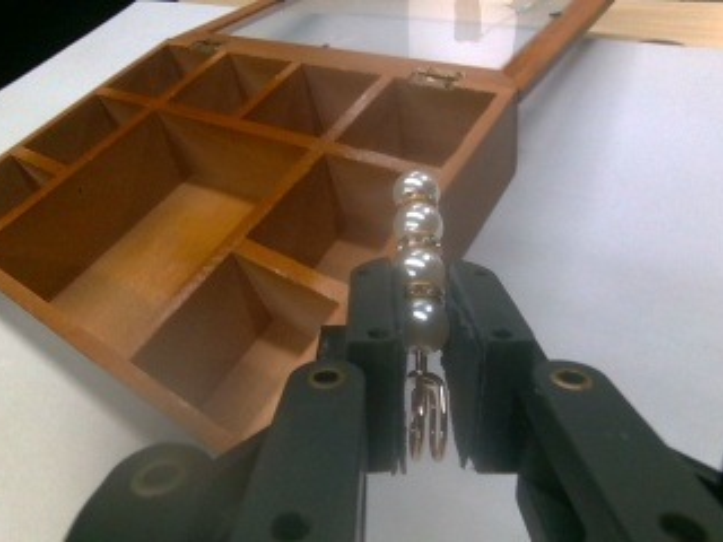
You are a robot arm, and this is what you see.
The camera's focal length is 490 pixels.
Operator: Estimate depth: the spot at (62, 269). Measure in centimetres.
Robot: 27.1 cm
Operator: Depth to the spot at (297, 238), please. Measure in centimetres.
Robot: 22.5 cm
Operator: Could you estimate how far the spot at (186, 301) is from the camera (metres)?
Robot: 0.184 m
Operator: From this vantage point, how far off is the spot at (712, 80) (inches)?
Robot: 10.5 in
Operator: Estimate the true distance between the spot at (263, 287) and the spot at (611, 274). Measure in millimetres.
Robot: 147 mm
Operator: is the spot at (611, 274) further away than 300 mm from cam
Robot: No
